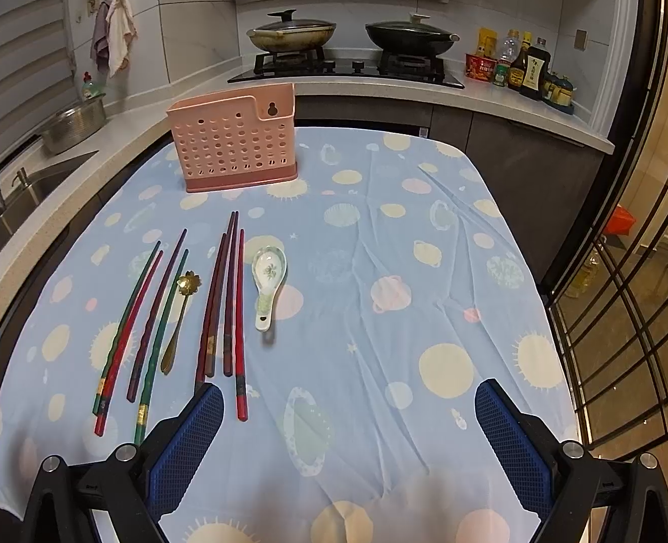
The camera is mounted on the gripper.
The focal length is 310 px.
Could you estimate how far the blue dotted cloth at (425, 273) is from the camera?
The distance between the lens and the blue dotted cloth at (425, 273) is 33.0 centimetres.

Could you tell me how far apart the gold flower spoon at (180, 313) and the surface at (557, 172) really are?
Straight-line distance, the gold flower spoon at (180, 313) to the surface at (557, 172): 110.4 centimetres.

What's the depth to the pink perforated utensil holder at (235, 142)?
The pink perforated utensil holder at (235, 142) lies at roughly 40.9 centimetres from the camera.

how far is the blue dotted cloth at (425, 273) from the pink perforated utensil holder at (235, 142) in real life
A string stretched from the pink perforated utensil holder at (235, 142) to the blue dotted cloth at (425, 273) would measure 31.5 centimetres.

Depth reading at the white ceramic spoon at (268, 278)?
The estimated depth of the white ceramic spoon at (268, 278) from the camera is 32.2 centimetres.

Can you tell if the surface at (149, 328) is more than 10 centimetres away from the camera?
Yes.

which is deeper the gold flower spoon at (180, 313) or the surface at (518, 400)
Between the gold flower spoon at (180, 313) and the surface at (518, 400), the object deeper in the scene is the gold flower spoon at (180, 313).

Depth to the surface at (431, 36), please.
From where the picture was taken, the surface at (431, 36) is about 73.9 centimetres away.

